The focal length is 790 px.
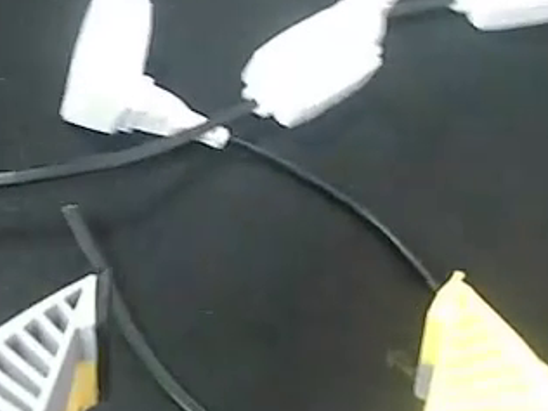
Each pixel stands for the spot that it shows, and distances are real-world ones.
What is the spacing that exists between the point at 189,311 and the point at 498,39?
19.7 cm

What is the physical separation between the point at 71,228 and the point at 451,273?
0.145 m

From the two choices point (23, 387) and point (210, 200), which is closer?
point (23, 387)

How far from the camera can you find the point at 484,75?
1.188 feet

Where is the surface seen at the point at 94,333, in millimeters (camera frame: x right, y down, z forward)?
(-26, 18, 112)

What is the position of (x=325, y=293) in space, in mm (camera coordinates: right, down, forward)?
(18, 32, 296)

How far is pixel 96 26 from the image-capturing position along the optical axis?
0.278 m

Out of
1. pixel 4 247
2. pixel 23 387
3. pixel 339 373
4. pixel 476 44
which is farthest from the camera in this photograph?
pixel 476 44

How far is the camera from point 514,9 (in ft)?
1.198

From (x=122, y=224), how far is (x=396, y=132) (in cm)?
12.3

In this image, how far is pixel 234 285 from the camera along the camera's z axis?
286mm

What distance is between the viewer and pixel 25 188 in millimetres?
273

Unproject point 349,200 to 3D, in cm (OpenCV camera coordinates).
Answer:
(2.9, -0.2, 31.3)

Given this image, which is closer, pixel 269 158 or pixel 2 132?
pixel 2 132

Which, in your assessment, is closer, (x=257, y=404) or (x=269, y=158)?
(x=257, y=404)

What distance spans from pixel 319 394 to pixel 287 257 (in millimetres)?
49

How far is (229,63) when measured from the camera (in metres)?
0.321

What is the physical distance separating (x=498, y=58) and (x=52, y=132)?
0.665 ft

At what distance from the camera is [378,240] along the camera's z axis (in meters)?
0.312

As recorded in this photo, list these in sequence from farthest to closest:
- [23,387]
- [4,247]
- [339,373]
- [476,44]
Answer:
[476,44]
[339,373]
[4,247]
[23,387]

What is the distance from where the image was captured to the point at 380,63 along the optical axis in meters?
0.346

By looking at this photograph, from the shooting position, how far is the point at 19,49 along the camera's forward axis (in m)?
0.292
